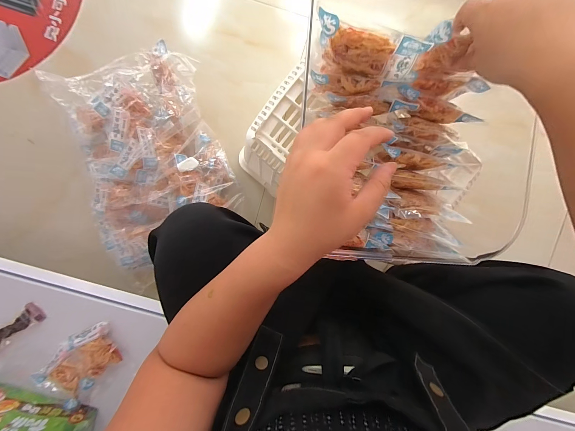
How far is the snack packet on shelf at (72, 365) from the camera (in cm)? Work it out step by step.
Endpoints: (107, 322), (43, 390)
Real span: about 19.6 cm
Span in pixels = sqrt((107 - 43)^2 + (390 - 322)^2) = 93 px
Focal length: about 260 px
Depth = focal length * real span / span in pixels = 260 * 19.6 / 93 = 54.8 cm
